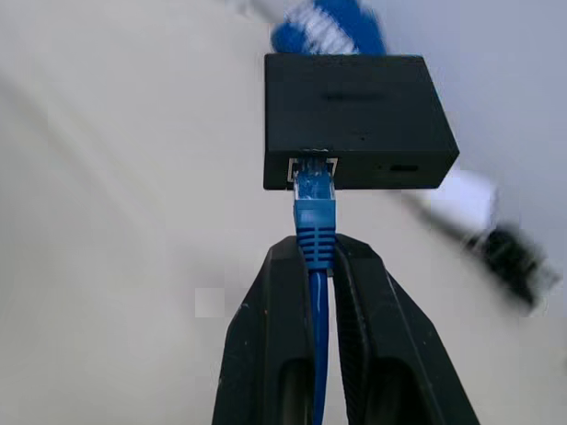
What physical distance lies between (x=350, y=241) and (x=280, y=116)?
41mm

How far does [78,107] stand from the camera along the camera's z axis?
279 millimetres

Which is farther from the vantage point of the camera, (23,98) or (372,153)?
(23,98)

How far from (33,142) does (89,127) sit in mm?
43

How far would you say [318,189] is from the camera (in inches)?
3.96

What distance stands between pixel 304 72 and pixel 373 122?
0.092 feet

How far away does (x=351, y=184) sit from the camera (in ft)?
0.377

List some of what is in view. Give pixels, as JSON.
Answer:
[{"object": "blue Ethernet cable", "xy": [316, 214]}]

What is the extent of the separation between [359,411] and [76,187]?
22.9cm

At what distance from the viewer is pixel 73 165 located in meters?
0.242

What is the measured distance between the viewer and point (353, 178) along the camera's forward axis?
113 mm

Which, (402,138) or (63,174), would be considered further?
(63,174)

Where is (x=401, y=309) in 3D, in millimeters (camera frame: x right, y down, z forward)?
(22, 18, 68)

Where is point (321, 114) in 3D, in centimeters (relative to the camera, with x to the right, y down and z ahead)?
(1.1, -2.8, 10.6)

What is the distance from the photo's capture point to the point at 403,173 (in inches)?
4.32

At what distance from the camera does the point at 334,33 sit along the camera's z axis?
47.9 cm

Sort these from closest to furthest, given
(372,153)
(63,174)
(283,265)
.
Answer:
(283,265) → (372,153) → (63,174)

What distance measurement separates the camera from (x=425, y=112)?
0.358ft
